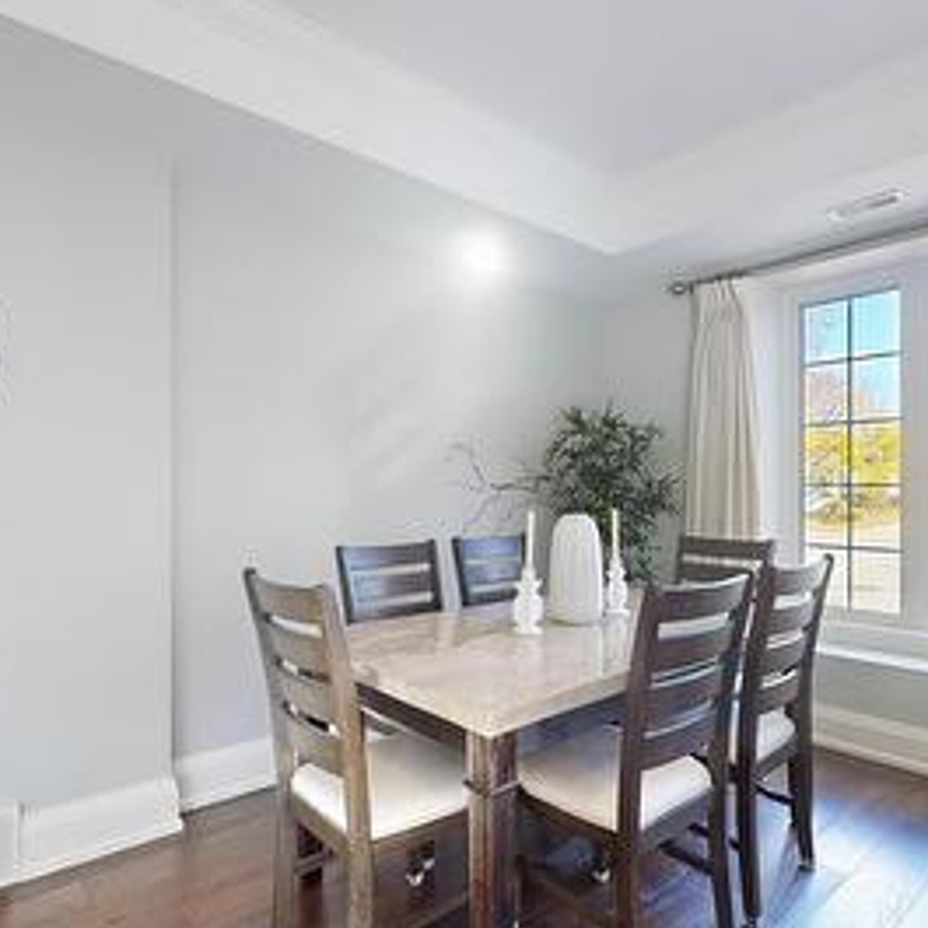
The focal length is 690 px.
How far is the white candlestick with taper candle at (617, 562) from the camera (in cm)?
246.9
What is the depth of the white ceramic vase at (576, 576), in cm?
226.6
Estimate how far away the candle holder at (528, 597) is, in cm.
213.3
